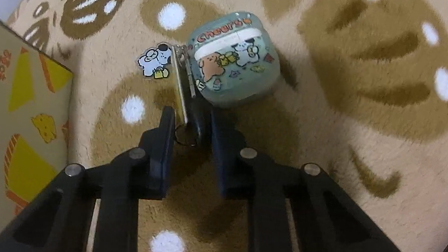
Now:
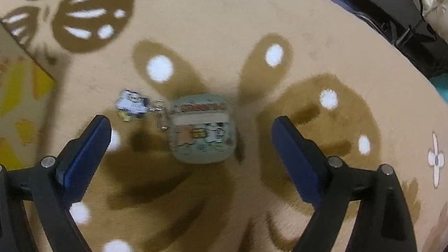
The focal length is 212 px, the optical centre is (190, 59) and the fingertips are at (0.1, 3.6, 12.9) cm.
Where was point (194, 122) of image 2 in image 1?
[218, 48]
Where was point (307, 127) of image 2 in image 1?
[359, 24]
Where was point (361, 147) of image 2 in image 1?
[428, 36]
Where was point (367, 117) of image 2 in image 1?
[419, 1]
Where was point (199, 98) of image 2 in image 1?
[217, 22]
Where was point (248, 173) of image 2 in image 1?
[310, 100]
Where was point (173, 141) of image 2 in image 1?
[199, 78]
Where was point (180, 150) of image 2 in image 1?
[210, 85]
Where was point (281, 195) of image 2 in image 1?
[360, 118]
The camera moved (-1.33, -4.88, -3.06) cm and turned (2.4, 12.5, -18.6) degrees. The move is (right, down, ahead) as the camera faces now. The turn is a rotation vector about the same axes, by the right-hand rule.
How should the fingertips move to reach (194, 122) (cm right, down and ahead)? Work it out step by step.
Same point in image 1: (218, 48)
Lens distortion: small
Without the rotation = (218, 48) rotated by (-2.4, -12.5, 18.6) degrees = (173, 59)
Shift in y = 59 - 122 = -63 px
Pixels from centre = 59 - 59 = 0 px
Depth = (focal length × move down - pixels from centre × move ahead) / shift = (212 × (-4.88) - 0 × (-3.06)) / (-63) = (-1034.56 - 0) / (-63) = -1034.56 / (-63) = 16.4 cm
Right of the camera ≈ 0.3 cm
Down from the camera ≈ 5.0 cm
Offset = (right, down, depth) - fingertips = (0.3, 5.0, 16.4) - (0.1, 3.6, 12.9) = (0.2, 1.4, 3.5) cm
Between the fingers? no
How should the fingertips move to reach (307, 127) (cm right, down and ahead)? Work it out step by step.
Same point in image 1: (359, 24)
Lens distortion: too large to triangulate
Depth by eye ≈ 17.4 cm
Right of the camera ≈ 11.2 cm
Down from the camera ≈ 6.6 cm
Offset = (right, down, depth) - fingertips = (11.2, 6.6, 17.4) - (0.1, 3.6, 12.9) = (11.1, 3.0, 4.5) cm
Between the fingers? no
